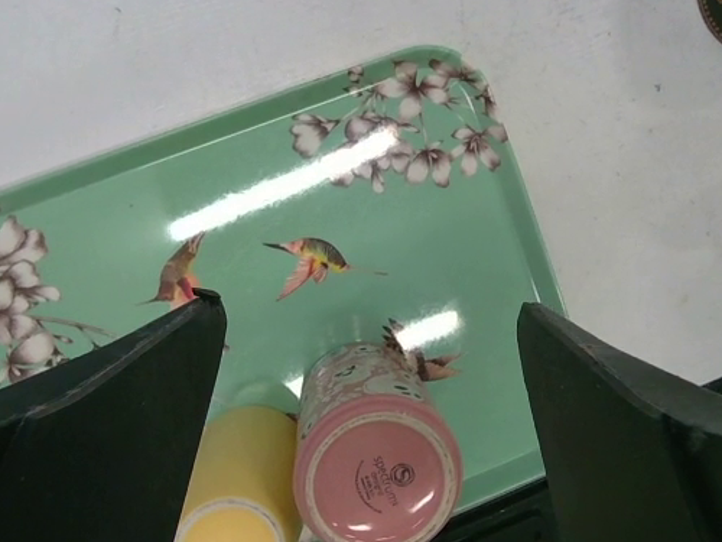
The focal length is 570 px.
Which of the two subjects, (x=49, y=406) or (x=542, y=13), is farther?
(x=542, y=13)

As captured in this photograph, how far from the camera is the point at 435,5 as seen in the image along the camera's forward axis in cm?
37.8

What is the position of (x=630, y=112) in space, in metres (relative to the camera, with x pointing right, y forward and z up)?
(0.194, 0.394, 0.114)

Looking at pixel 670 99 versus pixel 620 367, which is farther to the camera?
pixel 670 99

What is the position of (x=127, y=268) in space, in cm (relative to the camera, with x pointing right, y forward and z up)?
(-15.3, 38.0, 0.2)

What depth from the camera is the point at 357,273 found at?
0.390 metres

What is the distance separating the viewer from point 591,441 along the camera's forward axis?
0.096 m

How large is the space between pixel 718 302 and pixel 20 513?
0.459m

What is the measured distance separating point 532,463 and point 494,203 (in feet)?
0.615

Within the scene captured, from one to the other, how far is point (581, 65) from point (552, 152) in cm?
6.5

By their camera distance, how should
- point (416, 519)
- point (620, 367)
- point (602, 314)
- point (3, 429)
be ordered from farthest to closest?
1. point (602, 314)
2. point (416, 519)
3. point (620, 367)
4. point (3, 429)

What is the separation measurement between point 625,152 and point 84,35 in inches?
14.85

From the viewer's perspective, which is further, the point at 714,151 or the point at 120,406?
the point at 714,151

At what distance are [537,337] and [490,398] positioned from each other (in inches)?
11.35

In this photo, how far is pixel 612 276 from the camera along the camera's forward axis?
0.404 metres

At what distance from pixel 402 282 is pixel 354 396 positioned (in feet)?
0.399

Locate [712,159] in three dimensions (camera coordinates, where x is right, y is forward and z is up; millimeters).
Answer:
(259, 401, 82)

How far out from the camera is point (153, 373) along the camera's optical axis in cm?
11.0

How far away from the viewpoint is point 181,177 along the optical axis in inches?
14.81

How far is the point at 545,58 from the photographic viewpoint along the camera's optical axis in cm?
38.7

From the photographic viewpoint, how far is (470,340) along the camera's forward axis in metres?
0.399

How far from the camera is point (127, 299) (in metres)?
0.381

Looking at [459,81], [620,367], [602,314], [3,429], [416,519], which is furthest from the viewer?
[602,314]
